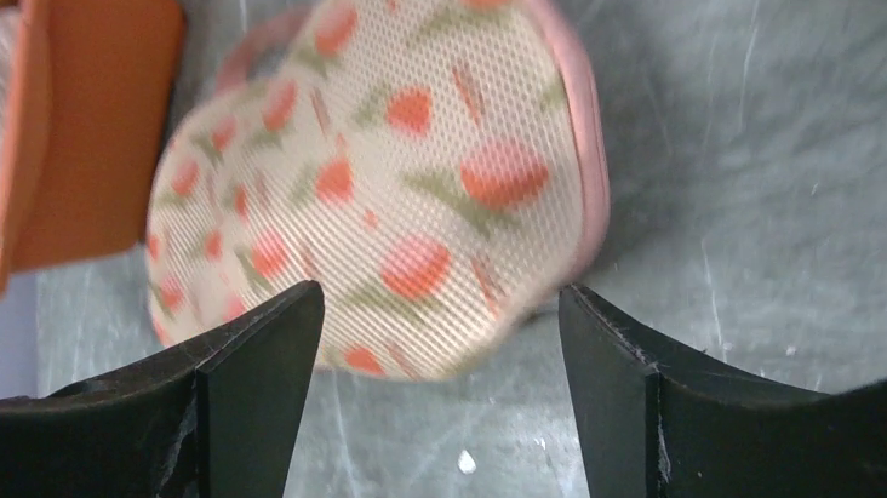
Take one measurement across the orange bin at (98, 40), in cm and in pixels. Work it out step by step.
Real size ~ 10.7 cm
Opposite edges: (6, 117), (160, 143)
Size in the image = sqrt((160 - 6)**2 + (143 - 117)**2) = 156 px
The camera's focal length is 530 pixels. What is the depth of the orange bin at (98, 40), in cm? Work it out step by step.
Distance = focal length * real size / size in the image = 530 * 10.7 / 156 = 36.4 cm
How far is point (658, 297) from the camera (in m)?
0.190
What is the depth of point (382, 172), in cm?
19.5
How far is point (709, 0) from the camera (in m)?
0.180
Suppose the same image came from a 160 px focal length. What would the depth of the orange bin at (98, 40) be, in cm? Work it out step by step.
Distance = focal length * real size / size in the image = 160 * 10.7 / 156 = 11.0 cm
